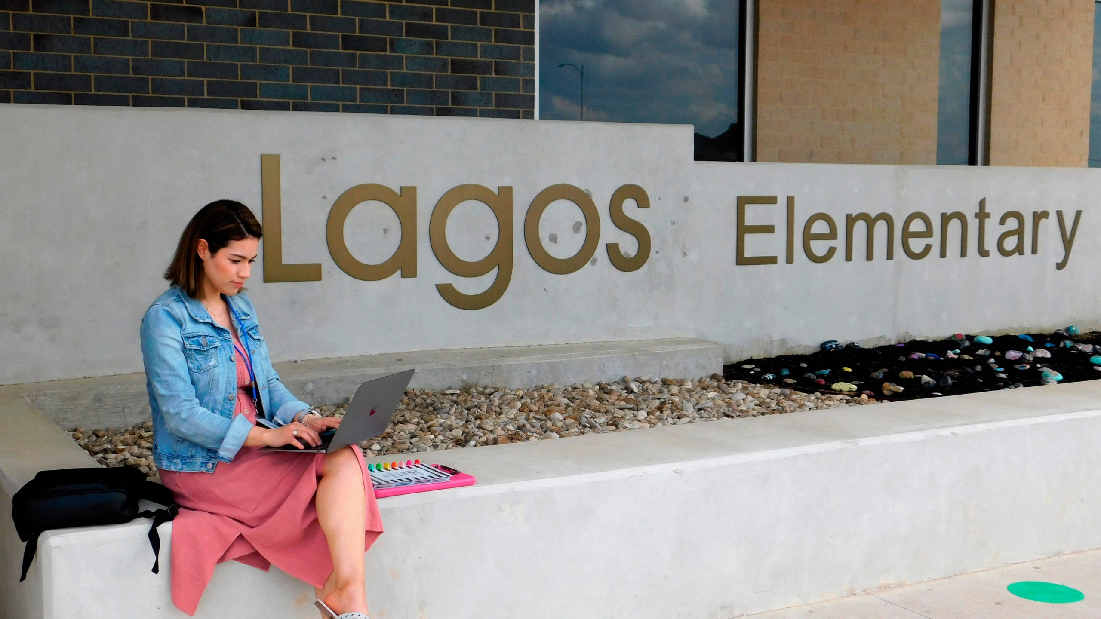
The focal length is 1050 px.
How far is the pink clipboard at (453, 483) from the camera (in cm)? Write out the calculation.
Edge pixels: (374, 491), (474, 478)
True size ≈ 28.2 cm
Size in the image = √((474 - 374)² + (491 - 478)²) = 101 px
Distance = focal length · true size / size in the image = 1050 · 28.2 / 101 = 293.2 cm
